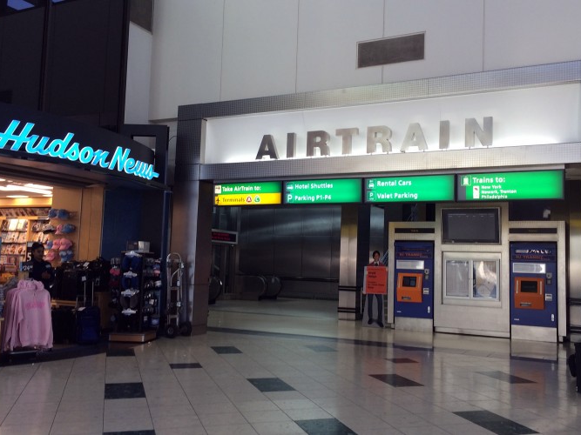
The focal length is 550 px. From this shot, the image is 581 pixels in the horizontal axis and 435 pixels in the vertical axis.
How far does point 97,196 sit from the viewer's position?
8921 mm

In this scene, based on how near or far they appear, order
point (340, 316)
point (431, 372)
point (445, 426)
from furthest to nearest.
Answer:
point (340, 316) → point (431, 372) → point (445, 426)

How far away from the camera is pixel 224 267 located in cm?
1867

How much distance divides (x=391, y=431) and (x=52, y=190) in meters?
7.36

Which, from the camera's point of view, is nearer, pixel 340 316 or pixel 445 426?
pixel 445 426

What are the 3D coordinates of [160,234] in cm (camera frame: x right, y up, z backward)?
(-213, -28, -913)

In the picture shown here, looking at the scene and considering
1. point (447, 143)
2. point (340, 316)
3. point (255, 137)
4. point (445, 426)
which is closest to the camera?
point (445, 426)

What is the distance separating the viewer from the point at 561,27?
6858 millimetres

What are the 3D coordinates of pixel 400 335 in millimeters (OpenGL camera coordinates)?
(1926, -2071, -9570)

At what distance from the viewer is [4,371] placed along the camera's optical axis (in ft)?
19.3

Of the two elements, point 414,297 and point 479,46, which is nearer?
point 479,46

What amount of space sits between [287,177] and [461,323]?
14.1 ft

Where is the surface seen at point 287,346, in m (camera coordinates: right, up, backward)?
(-0.04, -1.85, -7.88)

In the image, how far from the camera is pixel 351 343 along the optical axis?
8.46 m

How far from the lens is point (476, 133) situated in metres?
7.29

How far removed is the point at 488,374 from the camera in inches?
248

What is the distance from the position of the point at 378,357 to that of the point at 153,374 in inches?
117

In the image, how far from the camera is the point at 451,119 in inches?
297

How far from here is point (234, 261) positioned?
19439 millimetres

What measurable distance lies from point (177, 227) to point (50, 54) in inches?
148

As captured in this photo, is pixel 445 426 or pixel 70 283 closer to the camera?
pixel 445 426

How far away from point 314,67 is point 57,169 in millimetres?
4013

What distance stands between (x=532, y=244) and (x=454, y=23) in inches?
165
